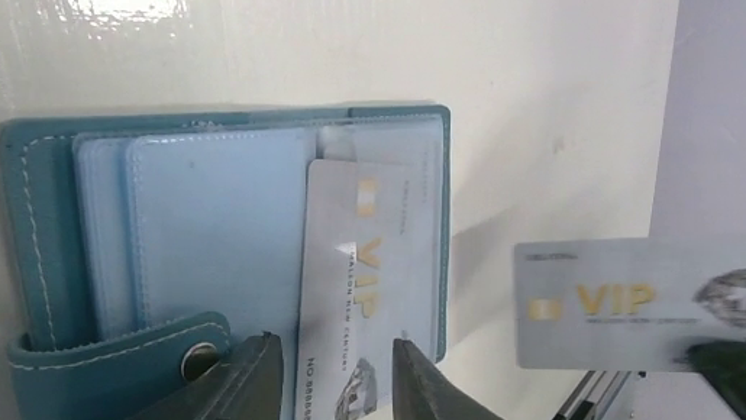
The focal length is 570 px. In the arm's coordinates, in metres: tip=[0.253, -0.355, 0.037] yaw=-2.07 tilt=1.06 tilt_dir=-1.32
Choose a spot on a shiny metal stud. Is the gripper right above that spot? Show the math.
Shiny metal stud: at (194, 359)
Going straight down, the gripper lands at: (279, 329)
Error right in the picture ≈ -0.032 m
Error up in the picture ≈ 0.003 m
Picture right, in the arm's axes = (cos(yaw), sin(yaw)) = (cos(-2.07), sin(-2.07)) = (-0.479, -0.878)
Picture up, in the arm's axes = (-sin(yaw), cos(yaw)) = (0.878, -0.479)
Move = error right × picture right + error up × picture up = -0.032 × (-0.479, -0.878) + 0.003 × (0.878, -0.479) = (0.018, 0.027) m
New position = tip + move = (0.253, -0.355) + (0.018, 0.027) = (0.271, -0.328) m
Length of the move = √(0.018² + 0.027²) = 0.032 m
Lined up (within 0.02 m)? 0.032 ≥ 0.02, so no
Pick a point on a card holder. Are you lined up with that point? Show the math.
Card holder: at (35, 220)
Going straight down, the gripper lands at: (279, 329)
Error right in the picture ≈ -0.059 m
Error up in the picture ≈ 0.037 m
Picture right, in the arm's axes = (cos(yaw), sin(yaw)) = (cos(-2.07), sin(-2.07)) = (-0.479, -0.878)
Picture up, in the arm's axes = (-sin(yaw), cos(yaw)) = (0.878, -0.479)
Move = error right × picture right + error up × picture up = -0.059 × (-0.479, -0.878) + 0.037 × (0.878, -0.479) = (0.061, 0.034) m
New position = tip + move = (0.253, -0.355) + (0.061, 0.034) = (0.314, -0.321) m
Length of the move = √(0.061² + 0.034²) = 0.070 m
Lined up (within 0.02 m)? 0.070 ≥ 0.02, so no
